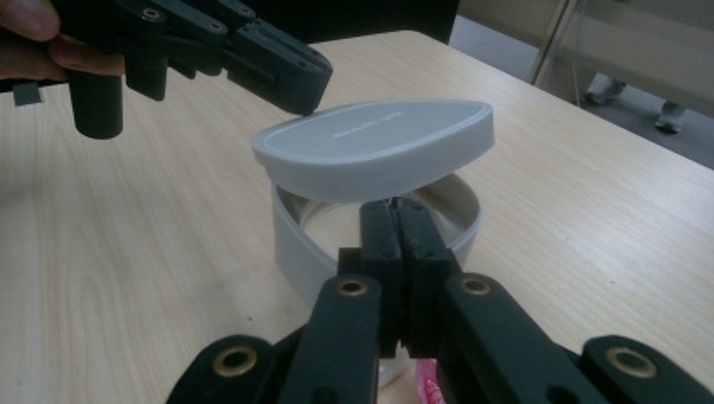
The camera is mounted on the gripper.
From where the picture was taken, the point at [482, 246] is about 11 inches away.
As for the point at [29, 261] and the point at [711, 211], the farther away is the point at [711, 211].
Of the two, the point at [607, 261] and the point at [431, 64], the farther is the point at [431, 64].
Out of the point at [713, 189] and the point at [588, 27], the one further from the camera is the point at [588, 27].
